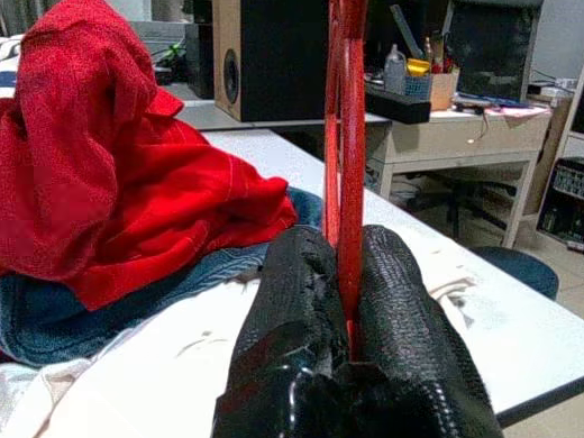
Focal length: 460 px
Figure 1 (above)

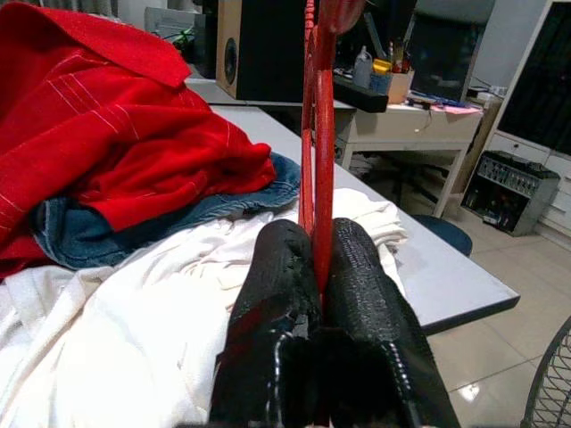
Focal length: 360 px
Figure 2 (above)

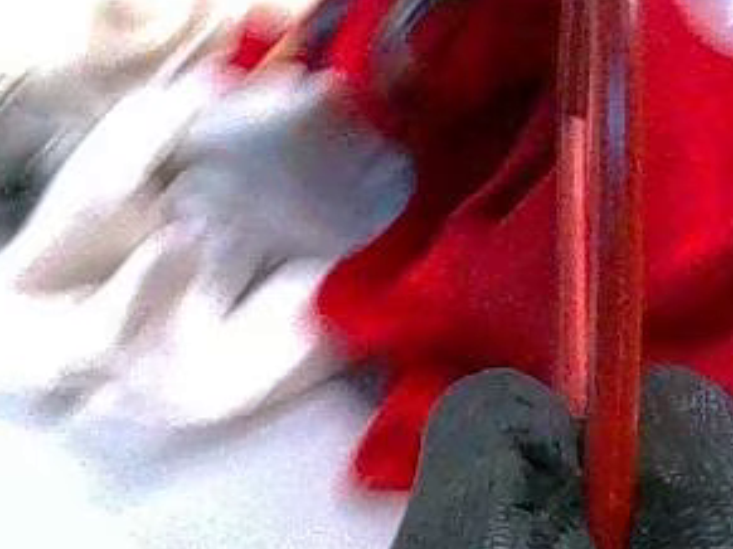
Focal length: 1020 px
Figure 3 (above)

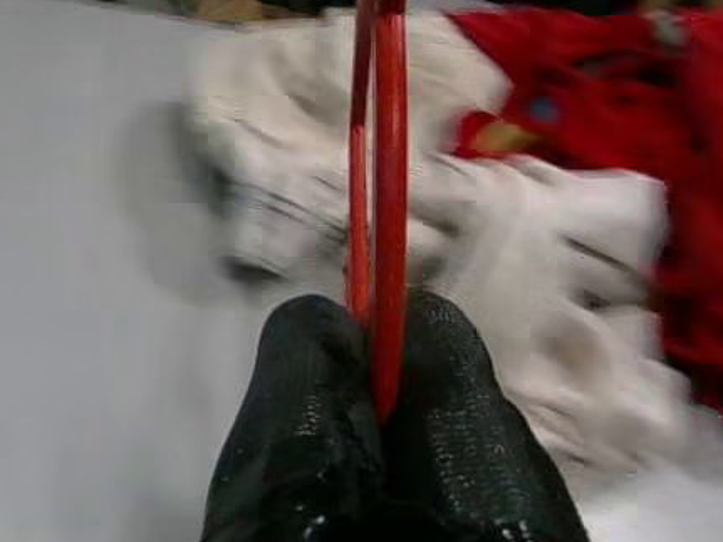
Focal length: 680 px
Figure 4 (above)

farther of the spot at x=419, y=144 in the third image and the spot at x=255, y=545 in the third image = the spot at x=419, y=144 in the third image
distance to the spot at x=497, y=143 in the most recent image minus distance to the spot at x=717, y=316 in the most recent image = 5.2 centimeters
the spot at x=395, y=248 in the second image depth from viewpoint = 37.9 centimeters
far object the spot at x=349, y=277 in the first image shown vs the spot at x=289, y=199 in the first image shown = the spot at x=289, y=199 in the first image shown
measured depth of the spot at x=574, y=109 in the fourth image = 37.7 centimeters
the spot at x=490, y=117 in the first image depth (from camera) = 110.3 centimeters
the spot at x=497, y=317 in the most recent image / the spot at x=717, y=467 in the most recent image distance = 11.5 centimeters
